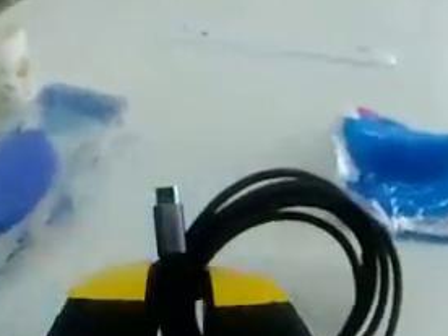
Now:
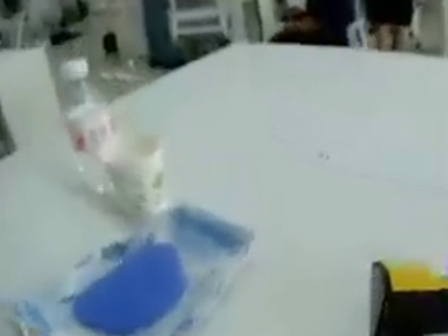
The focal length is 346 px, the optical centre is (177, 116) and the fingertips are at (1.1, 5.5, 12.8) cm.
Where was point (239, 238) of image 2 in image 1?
[110, 106]
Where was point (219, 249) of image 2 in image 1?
[91, 121]
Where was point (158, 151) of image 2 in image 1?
[20, 34]
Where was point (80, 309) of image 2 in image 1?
out of view
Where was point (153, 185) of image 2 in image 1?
[18, 73]
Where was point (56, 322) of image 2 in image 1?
out of view
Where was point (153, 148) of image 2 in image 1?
[14, 31]
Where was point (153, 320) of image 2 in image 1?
[27, 210]
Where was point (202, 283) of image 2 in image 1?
[74, 159]
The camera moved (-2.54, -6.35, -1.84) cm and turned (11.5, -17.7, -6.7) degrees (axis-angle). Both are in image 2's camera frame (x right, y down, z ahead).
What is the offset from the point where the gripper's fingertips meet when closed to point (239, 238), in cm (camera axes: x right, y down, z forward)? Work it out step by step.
In image 1: (110, 106)
Lens distortion: too large to triangulate
Depth ≈ 28.6 cm
Right of the camera ≈ 5.4 cm
Down from the camera ≈ 10.7 cm
Offset = (right, down, depth) - fingertips = (5.4, 10.7, 28.6) - (1.1, 5.5, 12.8) = (4.3, 5.2, 15.8) cm
Would closing now pinch that exact spot? no
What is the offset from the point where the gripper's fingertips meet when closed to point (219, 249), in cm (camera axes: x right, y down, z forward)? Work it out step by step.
In image 1: (91, 121)
Lens distortion: too large to triangulate
Depth ≈ 28.9 cm
Right of the camera ≈ 3.7 cm
Down from the camera ≈ 11.8 cm
Offset = (right, down, depth) - fingertips = (3.7, 11.8, 28.9) - (1.1, 5.5, 12.8) = (2.6, 6.3, 16.1) cm
Would closing now pinch that exact spot? no
